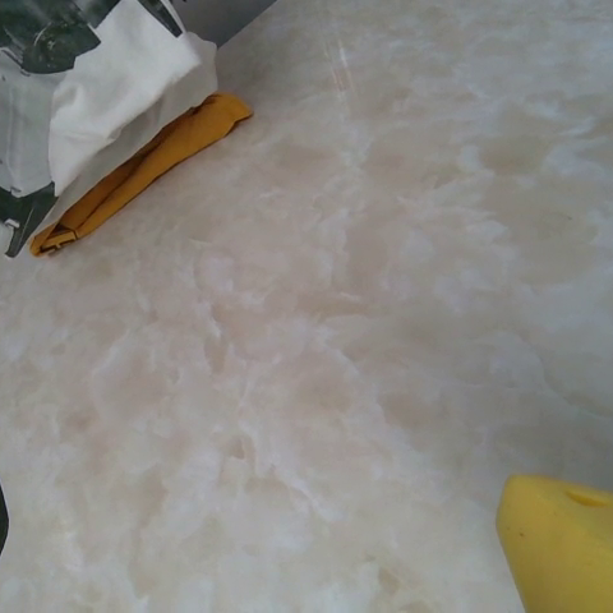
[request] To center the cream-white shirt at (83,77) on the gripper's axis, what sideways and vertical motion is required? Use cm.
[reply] Left by 11.0 cm, up by 6.9 cm.
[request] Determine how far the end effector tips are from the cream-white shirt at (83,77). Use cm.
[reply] About 32.6 cm.
